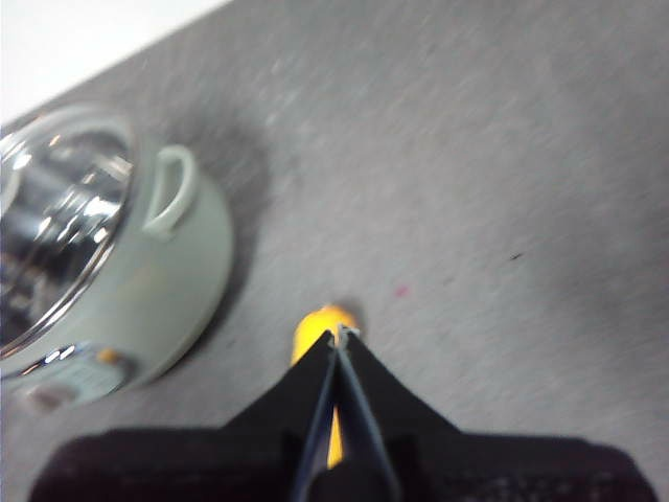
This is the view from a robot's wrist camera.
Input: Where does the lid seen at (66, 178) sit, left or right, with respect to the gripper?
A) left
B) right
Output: A
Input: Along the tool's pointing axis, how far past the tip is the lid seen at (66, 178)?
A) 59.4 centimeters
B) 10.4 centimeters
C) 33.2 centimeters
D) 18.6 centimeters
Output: C
